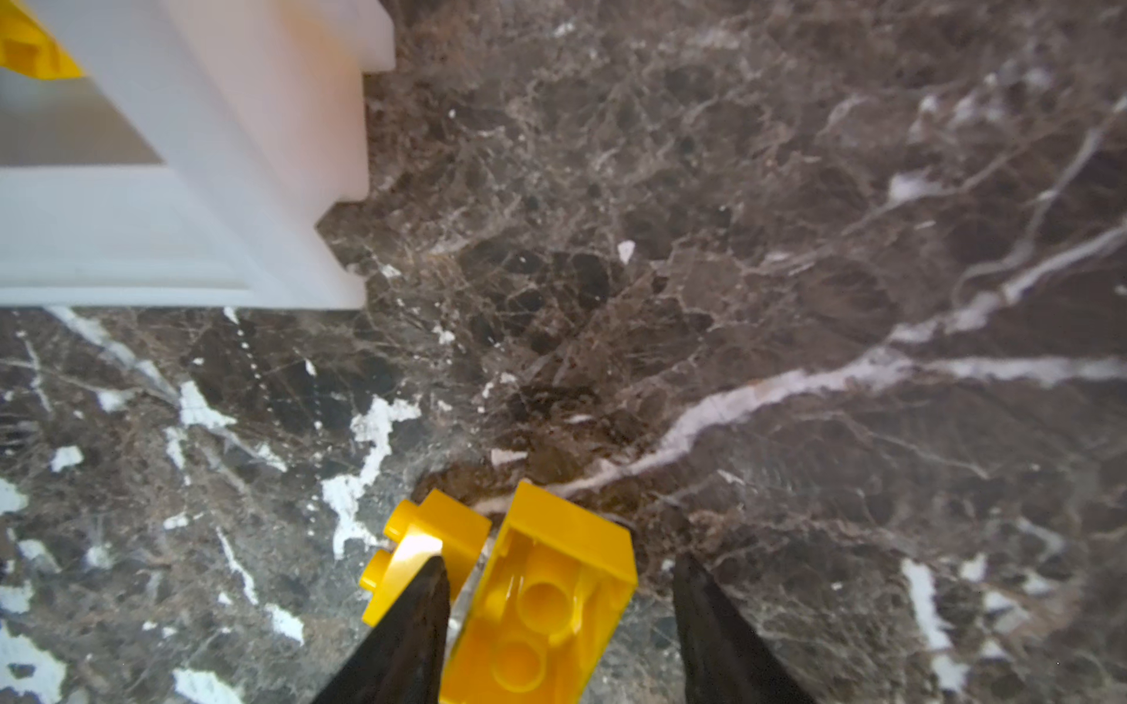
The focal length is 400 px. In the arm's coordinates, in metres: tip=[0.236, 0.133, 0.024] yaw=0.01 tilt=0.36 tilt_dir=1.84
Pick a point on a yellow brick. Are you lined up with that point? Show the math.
Yellow brick: at (549, 608)
Spot straight below the gripper: (556, 579)
Gap right in the picture ≈ -0.001 m
Gap up in the picture ≈ -0.004 m
Picture right, in the arm's axes = (cos(yaw), sin(yaw)) = (cos(0.01), sin(0.01)) = (1.000, 0.010)
Picture up, in the arm's axes = (-sin(yaw), cos(yaw)) = (-0.010, 1.000)
Move = gap right * picture right + gap up * picture up = -0.001 * (1.000, 0.010) + (-0.004) * (-0.010, 1.000) = (-0.001, -0.004) m
Goal = tip + move = (0.236, 0.133) + (-0.001, -0.004) = (0.235, 0.129) m
Length of the move = sqrt((-0.001)^2 + (-0.004)^2) = 0.004 m
Lined up (within 0.02 m)? 0.004 < 0.02, so yes
